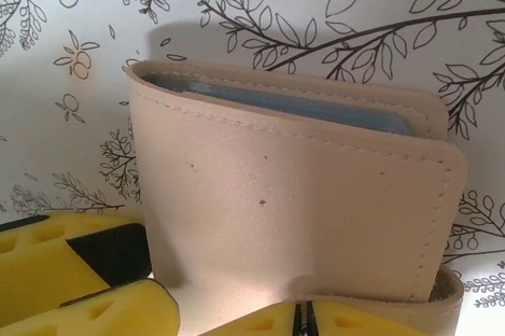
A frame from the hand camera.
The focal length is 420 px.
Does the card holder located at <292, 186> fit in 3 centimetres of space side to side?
no
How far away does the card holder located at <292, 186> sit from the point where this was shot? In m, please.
Close to 0.084 metres.
